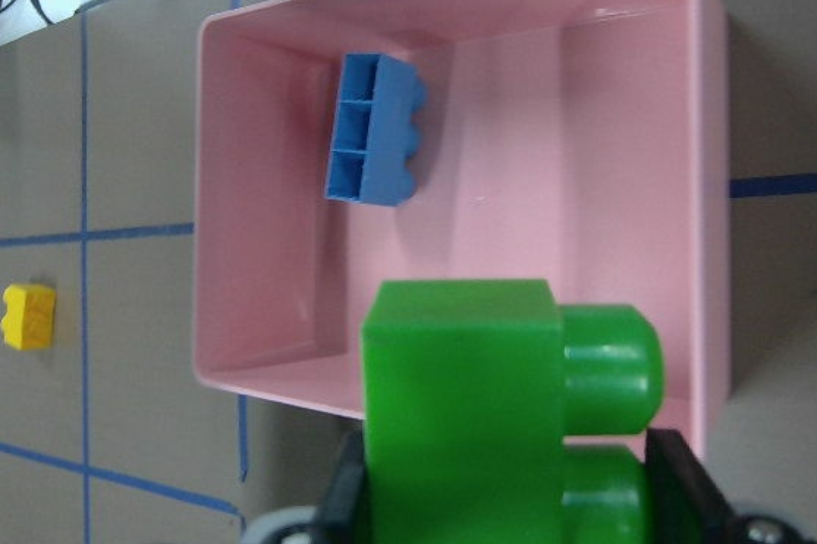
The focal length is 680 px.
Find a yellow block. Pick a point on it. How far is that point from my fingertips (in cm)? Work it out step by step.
Where the fingertips would meet: pixel (510, 464), depth ≈ 16.0 cm
Yellow block: pixel (28, 317), depth ≈ 71.6 cm
Forward = object depth − fingertip depth = 71.6 − 16.0 = 55.6 cm
Right of the fingertips ≈ -46.7 cm
Down from the fingertips ≈ 4.7 cm
Distance = √(forward² + right² + down²) = √(55.6² + (-46.7)² + 4.7²) = 72.8 cm
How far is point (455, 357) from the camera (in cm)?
12.9
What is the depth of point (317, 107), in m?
0.530
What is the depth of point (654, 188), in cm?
38.7
